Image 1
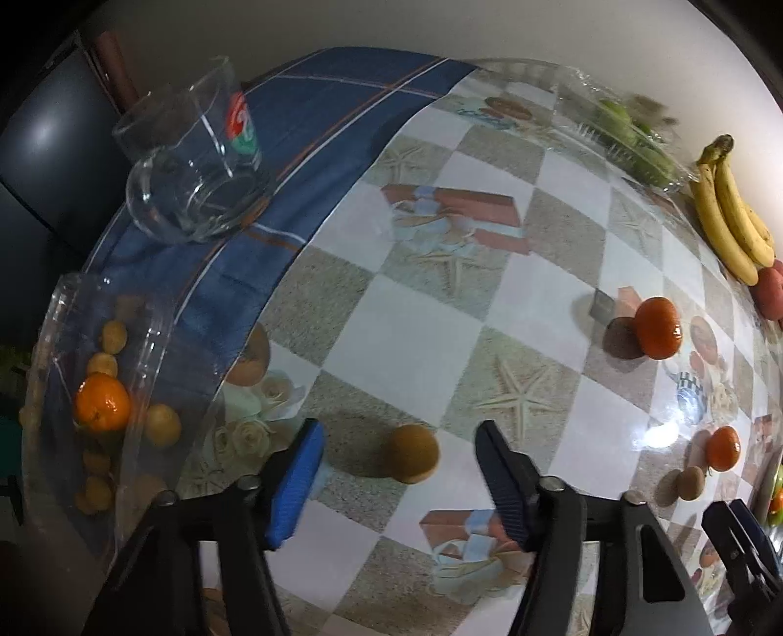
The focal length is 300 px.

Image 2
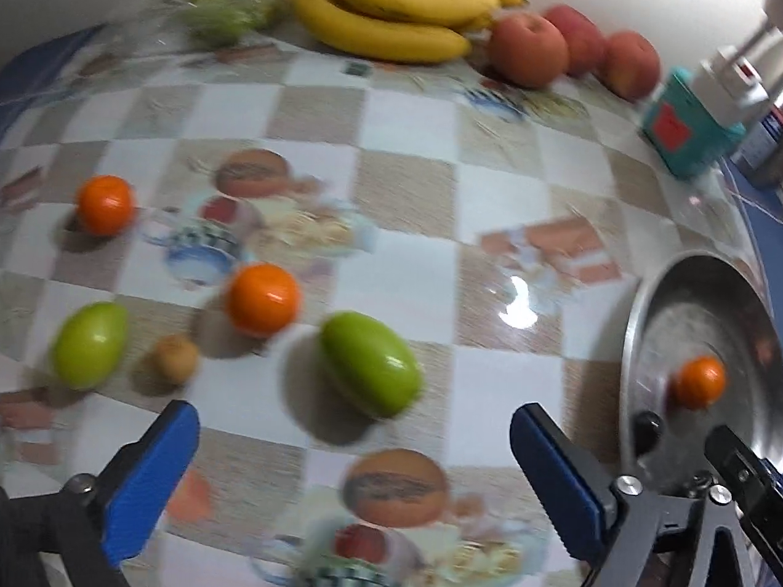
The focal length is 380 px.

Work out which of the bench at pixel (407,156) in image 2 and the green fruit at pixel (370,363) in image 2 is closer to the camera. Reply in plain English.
Of the bench at pixel (407,156) in image 2 and the green fruit at pixel (370,363) in image 2, the one in front from the camera's view is the green fruit.
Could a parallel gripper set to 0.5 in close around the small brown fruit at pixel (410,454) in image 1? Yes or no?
No.
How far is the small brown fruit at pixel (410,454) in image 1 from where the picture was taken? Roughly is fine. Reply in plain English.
The z-distance from the camera to the small brown fruit at pixel (410,454) in image 1 is 5 in.
